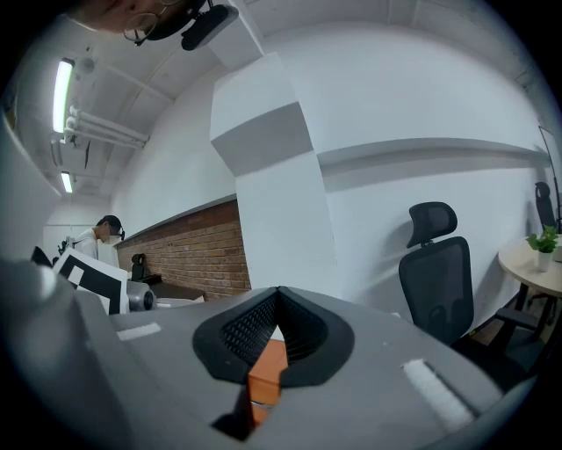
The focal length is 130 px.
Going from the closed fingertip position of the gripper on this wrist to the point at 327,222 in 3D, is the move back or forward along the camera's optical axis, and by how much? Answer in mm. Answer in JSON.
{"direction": "forward", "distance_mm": 395}

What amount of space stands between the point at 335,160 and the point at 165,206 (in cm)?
139.3

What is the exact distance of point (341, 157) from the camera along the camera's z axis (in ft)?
1.937

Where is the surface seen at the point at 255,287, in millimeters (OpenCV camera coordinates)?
(-127, 328, 613)

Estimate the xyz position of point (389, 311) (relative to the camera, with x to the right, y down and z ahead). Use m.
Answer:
(0.632, 0.521, 0.553)

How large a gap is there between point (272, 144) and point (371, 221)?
60.8cm

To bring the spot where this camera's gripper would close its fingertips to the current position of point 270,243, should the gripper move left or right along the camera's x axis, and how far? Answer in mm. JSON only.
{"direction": "left", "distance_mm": 37}

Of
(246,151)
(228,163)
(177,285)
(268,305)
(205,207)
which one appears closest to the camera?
(268,305)

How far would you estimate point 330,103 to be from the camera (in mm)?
510

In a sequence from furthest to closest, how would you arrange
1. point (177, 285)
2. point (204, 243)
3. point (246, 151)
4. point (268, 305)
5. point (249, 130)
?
1. point (177, 285)
2. point (204, 243)
3. point (246, 151)
4. point (249, 130)
5. point (268, 305)

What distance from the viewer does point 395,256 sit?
1.836 ft

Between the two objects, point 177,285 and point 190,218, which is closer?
point 190,218

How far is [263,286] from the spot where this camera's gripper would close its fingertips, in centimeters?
55.7

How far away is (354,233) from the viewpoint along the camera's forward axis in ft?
2.087

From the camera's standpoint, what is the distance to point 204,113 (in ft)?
2.821

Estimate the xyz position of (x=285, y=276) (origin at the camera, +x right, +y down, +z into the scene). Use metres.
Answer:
(0.023, 0.240, 0.559)

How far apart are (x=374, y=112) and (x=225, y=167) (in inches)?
33.90

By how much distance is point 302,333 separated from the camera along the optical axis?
0.069 meters

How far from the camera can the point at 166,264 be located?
1.225 m

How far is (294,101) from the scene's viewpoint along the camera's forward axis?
0.382 meters

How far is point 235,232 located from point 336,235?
0.642m

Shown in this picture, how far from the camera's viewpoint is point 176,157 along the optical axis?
95.0cm

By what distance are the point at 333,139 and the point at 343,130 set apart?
0.070 metres

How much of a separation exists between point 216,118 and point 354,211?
82.8 centimetres

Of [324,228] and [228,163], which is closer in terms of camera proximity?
[324,228]

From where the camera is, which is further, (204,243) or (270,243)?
(204,243)

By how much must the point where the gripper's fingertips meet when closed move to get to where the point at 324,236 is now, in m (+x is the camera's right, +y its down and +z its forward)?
(0.179, 0.006, 0.399)
